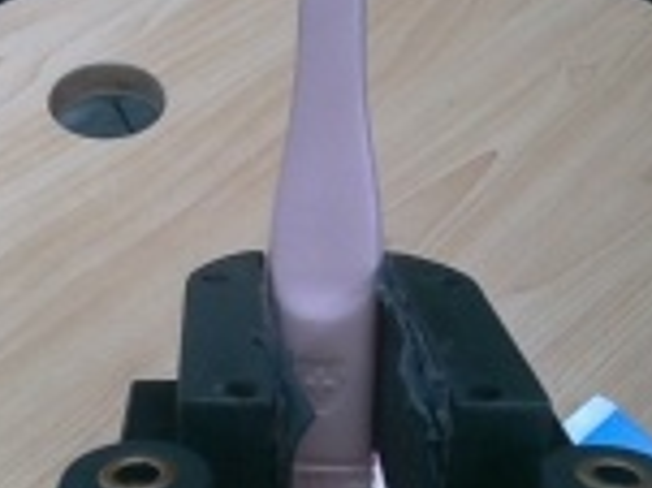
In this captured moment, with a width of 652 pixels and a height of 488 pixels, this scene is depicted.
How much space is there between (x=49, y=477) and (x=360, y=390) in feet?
0.70

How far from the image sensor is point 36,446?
28.6cm

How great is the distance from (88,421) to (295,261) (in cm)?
22.2

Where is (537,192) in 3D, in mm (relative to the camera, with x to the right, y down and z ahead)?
(85, -20, 390)

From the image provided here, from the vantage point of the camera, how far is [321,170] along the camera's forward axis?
9.3 cm

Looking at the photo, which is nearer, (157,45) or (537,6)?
(157,45)

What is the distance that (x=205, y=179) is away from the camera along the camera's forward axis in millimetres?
374

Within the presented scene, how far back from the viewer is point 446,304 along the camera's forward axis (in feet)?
0.31

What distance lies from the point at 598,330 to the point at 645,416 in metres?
0.04

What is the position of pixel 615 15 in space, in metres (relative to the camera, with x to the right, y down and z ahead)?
(0.139, -0.109, 0.479)

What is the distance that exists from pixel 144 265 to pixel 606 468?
0.28m

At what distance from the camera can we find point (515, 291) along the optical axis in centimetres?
35.2

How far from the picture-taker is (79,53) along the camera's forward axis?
0.42 m

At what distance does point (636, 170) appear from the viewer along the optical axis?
40.4cm

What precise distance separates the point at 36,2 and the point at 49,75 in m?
0.05

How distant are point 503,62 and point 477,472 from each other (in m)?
0.38

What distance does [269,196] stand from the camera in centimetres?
37.1

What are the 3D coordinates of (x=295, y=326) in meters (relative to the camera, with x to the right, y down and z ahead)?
(-0.003, 0.008, 0.094)

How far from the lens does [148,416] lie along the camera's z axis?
92 mm
